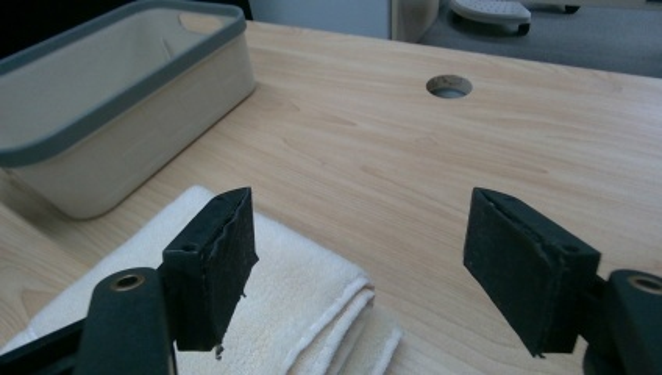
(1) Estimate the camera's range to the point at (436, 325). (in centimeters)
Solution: Roughly 20cm.
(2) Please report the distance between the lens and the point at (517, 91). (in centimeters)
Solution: Roughly 35cm.
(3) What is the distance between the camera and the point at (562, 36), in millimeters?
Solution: Roughly 1548mm.
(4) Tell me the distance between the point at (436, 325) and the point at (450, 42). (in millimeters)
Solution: Roughly 1713mm.
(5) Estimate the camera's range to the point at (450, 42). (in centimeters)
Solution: Roughly 164cm.
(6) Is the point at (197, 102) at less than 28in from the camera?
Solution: Yes.
